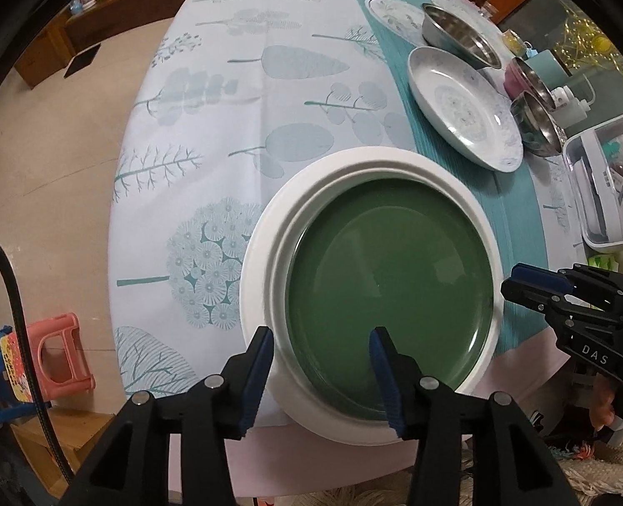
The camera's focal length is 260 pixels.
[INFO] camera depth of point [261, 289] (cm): 15
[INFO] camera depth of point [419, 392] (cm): 7
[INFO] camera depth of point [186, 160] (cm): 17
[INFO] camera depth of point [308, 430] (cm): 16
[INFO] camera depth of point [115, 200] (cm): 15
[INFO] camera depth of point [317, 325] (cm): 15
